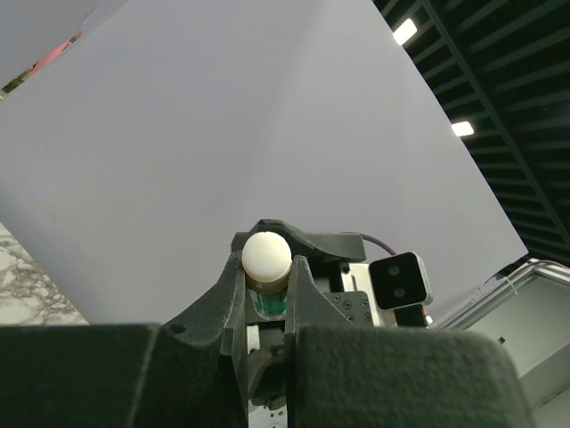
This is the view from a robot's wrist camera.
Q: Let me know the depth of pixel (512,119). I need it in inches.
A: 93.4 inches.
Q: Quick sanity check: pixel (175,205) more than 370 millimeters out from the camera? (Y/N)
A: Y
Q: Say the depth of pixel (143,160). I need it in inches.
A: Approximately 31.1 inches.
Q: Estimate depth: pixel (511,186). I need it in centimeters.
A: I'd estimate 282.1 centimeters.
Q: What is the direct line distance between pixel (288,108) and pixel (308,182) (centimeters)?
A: About 17.3 centimeters apart.
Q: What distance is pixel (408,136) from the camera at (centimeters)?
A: That's 80.0 centimeters.
